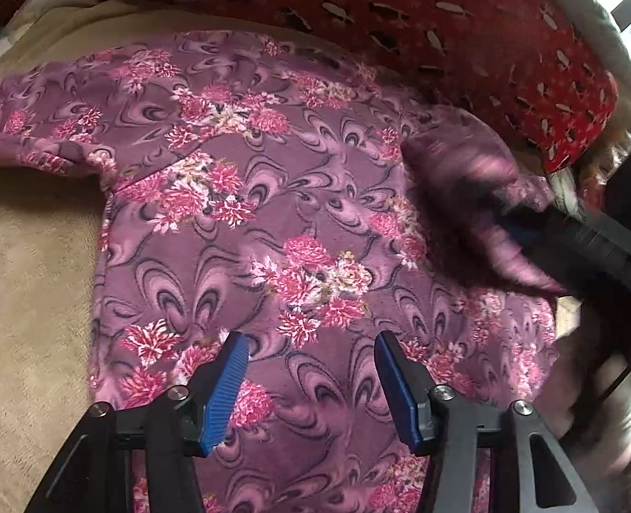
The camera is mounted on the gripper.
lens-to-surface at column 515, row 137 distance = 402 millimetres
lens-to-surface at column 438, row 337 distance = 195 millimetres
lens-to-surface at column 314, row 158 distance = 204 millimetres
